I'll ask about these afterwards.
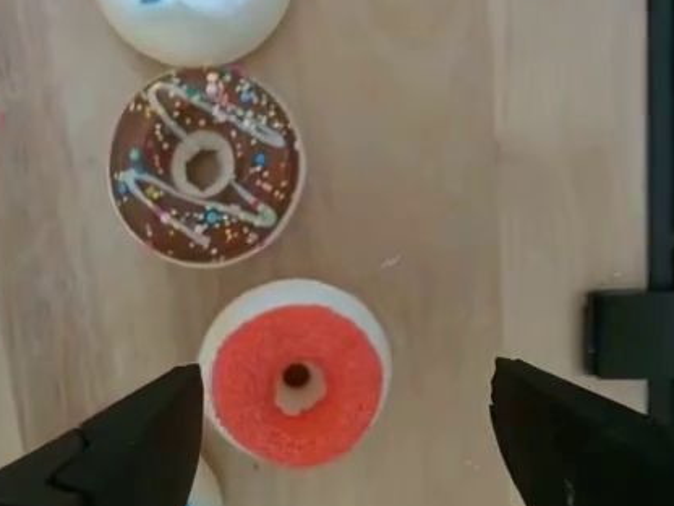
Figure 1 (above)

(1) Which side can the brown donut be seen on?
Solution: left
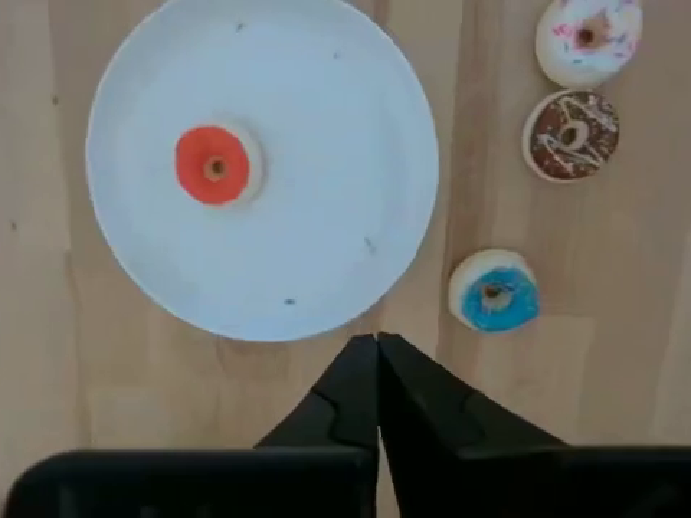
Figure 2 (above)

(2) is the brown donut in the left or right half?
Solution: right
